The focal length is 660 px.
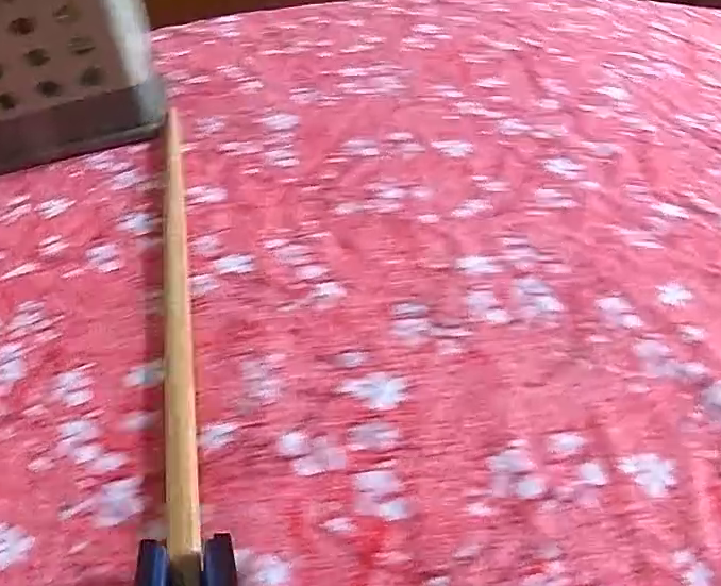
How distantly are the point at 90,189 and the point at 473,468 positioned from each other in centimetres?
16.7

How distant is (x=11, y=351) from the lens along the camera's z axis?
0.539ft

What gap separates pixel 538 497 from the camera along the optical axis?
131 millimetres

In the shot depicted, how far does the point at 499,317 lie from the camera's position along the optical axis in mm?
168

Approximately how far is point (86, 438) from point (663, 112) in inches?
9.91

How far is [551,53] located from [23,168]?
241 millimetres

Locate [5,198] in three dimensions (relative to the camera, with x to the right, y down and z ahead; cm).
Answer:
(-13.4, -4.1, 22.6)

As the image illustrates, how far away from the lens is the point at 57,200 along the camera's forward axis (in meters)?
0.22

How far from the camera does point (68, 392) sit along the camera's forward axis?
0.15 metres

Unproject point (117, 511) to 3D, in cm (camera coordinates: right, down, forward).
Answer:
(-5.1, 4.7, 12.9)

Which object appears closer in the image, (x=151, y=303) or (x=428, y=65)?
(x=151, y=303)

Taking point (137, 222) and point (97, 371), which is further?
point (137, 222)

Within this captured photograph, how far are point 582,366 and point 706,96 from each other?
0.19m

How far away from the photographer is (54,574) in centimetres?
11.7

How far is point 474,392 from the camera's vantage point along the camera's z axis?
0.494 ft

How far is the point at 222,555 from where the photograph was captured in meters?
0.10

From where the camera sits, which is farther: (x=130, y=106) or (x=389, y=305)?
(x=130, y=106)
